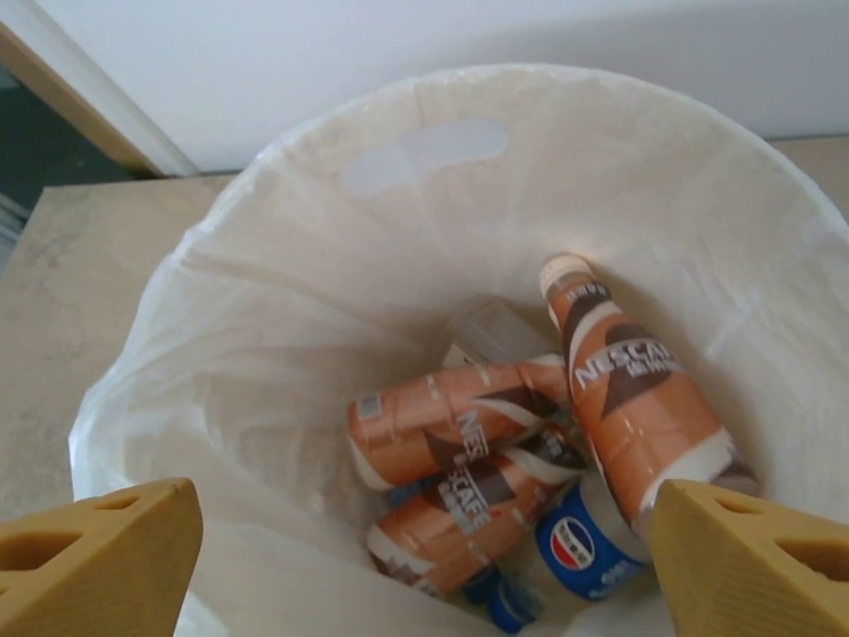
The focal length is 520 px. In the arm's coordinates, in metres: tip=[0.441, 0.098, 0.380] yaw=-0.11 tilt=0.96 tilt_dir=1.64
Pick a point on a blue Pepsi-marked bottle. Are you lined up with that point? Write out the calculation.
Blue Pepsi-marked bottle: at (577, 544)
Going straight down, the gripper lands at: (528, 557)
Offset right in the image ≈ 0.028 m
Offset up in the image ≈ 0.006 m
Image right, in the arm's axes = (cos(yaw), sin(yaw)) = (cos(-0.11), sin(-0.11)) = (0.994, -0.110)
Image up, in the arm's axes = (-sin(yaw), cos(yaw)) = (0.110, 0.994)
Move = offset right × image right + offset up × image up = 0.028 × (0.994, -0.110) + 0.006 × (0.110, 0.994) = (0.028, 0.003) m
New position = tip + move = (0.441, 0.098) + (0.028, 0.003) = (0.469, 0.101) m
Distance to move = √(0.028² + 0.003²) = 0.028 m
Lined up (within 0.02 m)? 0.028 ≥ 0.02, so no
